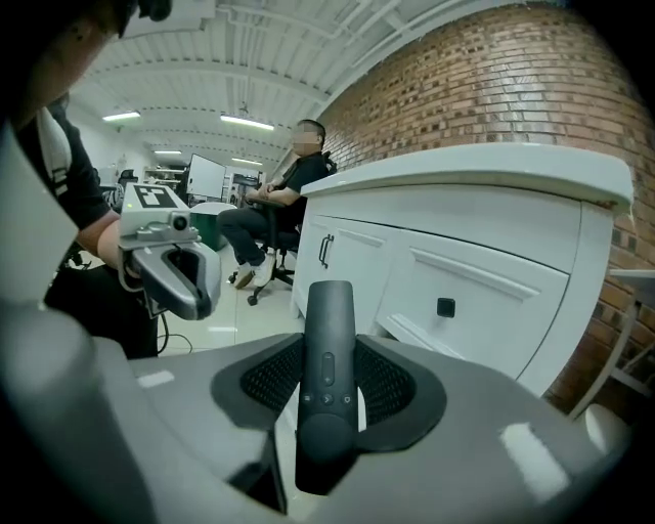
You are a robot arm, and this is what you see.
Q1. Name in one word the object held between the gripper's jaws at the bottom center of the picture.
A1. Remote

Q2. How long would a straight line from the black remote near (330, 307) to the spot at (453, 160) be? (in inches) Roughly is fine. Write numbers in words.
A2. Eleven inches.

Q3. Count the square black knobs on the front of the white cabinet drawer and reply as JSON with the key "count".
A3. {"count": 1}

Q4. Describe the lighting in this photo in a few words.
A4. Bright indoor overhead lighting

